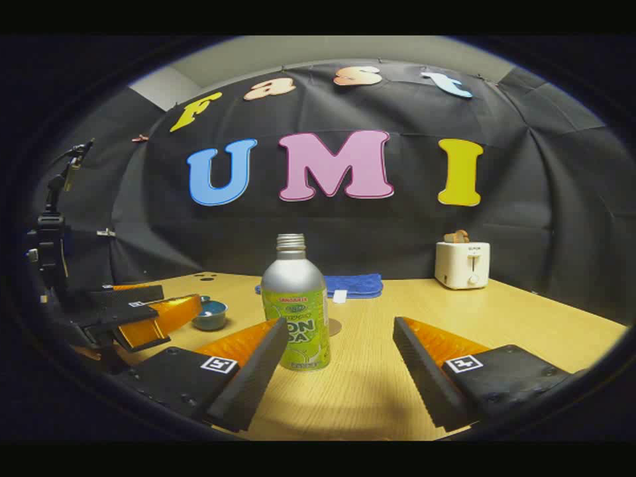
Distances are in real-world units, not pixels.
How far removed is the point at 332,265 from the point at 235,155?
22.29 inches

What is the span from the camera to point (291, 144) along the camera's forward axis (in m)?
0.66

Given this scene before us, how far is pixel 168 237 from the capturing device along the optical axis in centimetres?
68.5

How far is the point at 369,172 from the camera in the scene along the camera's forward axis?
63.1 cm

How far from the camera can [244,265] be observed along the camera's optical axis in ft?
2.49

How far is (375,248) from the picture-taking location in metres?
0.67

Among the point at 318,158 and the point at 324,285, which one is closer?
the point at 324,285

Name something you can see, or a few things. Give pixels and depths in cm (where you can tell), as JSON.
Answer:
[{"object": "black stand", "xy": [52, 245]}, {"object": "teacup", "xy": [209, 315], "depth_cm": 30.7}, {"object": "white toaster", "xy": [462, 264], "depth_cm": 46.6}, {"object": "coaster", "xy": [334, 326], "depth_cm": 35.1}, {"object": "water bottle", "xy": [297, 305]}]

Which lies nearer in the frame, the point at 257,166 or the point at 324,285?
the point at 324,285

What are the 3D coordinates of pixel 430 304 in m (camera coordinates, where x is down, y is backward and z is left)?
(0.172, -0.412, -0.256)

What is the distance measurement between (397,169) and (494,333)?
1.929 ft

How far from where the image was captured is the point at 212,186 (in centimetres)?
68.3

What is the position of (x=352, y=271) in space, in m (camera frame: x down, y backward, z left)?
(0.129, -0.699, -0.117)

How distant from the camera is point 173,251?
0.69m

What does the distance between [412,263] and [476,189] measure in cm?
38.1

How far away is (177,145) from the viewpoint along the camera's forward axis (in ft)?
2.14

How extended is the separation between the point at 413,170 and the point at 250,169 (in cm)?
55.5
